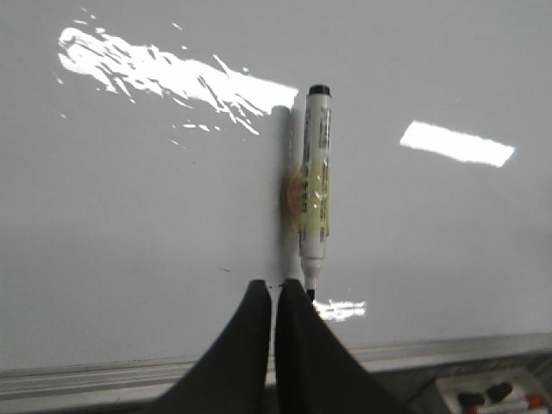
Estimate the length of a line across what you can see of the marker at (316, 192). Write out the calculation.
True size ≈ 1.5 cm
Opposite edges: (302, 192), (327, 192)
Size in the image = 327 - 302 = 25 px
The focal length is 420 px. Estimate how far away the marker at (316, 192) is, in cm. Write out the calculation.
Depth = focal length * true size / size in the image = 420 * 1.5 / 25 = 25.2 cm
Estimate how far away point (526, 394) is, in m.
0.581
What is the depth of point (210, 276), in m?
0.228
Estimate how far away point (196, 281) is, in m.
0.223
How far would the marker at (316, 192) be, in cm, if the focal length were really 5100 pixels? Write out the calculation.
Depth = focal length * true size / size in the image = 5100 * 1.5 / 25 = 306.0 cm
